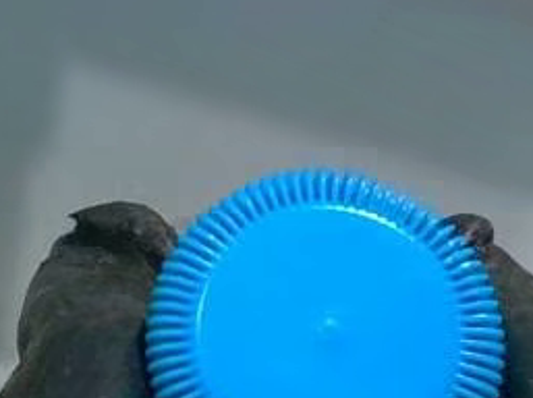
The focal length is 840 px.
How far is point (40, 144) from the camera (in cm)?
29.6
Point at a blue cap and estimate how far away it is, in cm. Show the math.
Position in the image: (324, 324)
Opposite edges: (148, 347), (502, 347)
Apparent span = 502 − 148 = 354 px
Physical span ≈ 3.1 cm
Depth = focal length × physical span / apparent span = 840 × 3.1 / 354 = 7.4 cm
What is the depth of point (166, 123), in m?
0.284
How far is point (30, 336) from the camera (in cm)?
7.6
